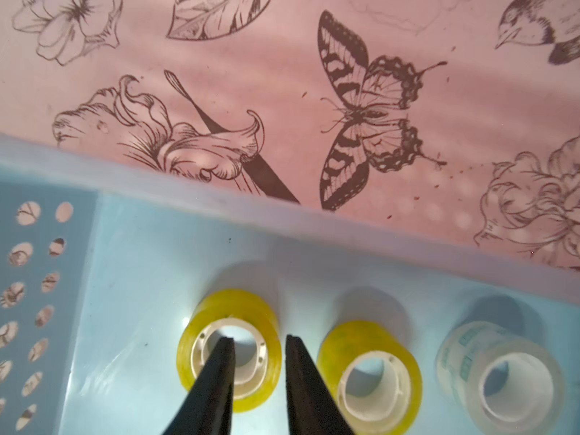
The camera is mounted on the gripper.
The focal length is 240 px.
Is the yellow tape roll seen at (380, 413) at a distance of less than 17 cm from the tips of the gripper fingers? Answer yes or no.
yes

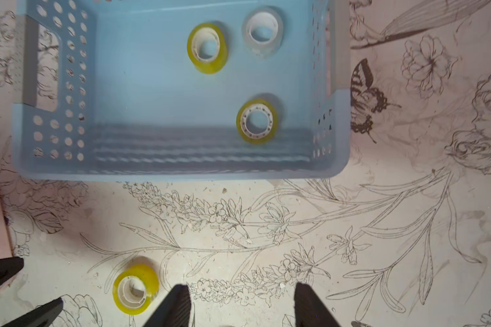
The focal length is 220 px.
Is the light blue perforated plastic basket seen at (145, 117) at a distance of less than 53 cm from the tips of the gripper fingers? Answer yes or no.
yes

